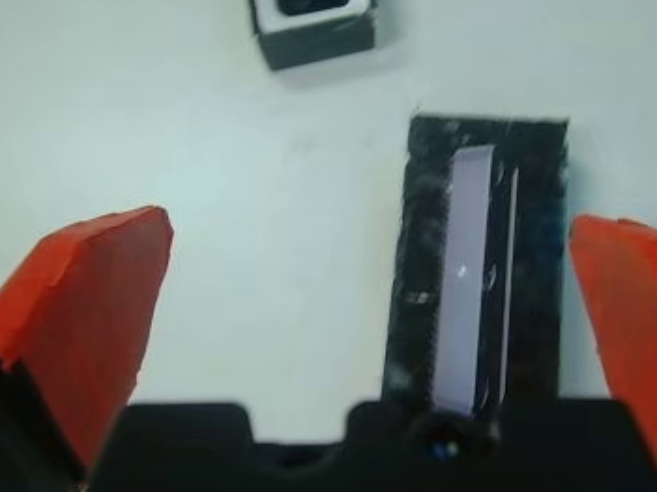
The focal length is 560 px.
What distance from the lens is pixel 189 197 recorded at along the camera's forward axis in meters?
0.23

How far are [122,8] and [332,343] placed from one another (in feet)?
0.59

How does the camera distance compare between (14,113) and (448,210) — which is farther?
(14,113)

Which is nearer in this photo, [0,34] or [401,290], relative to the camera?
[401,290]

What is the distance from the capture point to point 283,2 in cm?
22.0

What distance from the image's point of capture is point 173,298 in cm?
22.1

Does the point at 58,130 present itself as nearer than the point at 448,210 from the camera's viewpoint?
No

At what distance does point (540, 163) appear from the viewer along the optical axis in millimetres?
179

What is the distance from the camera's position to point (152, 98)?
249mm

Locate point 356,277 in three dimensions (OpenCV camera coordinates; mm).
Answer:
(10, 12, 208)

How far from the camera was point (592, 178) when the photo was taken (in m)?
0.20

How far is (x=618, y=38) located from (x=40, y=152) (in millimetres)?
242

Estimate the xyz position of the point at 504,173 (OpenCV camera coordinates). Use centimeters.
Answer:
(5.7, -2.4, 18.0)

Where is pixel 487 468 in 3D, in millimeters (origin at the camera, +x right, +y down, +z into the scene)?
(15, 21, 52)

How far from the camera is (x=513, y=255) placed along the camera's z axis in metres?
0.17

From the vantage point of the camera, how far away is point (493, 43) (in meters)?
0.22

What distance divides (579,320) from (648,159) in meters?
0.07

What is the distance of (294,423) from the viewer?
198 mm

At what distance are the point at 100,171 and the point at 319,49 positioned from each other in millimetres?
104

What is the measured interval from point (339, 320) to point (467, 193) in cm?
6.5

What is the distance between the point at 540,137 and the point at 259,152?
10.9 cm
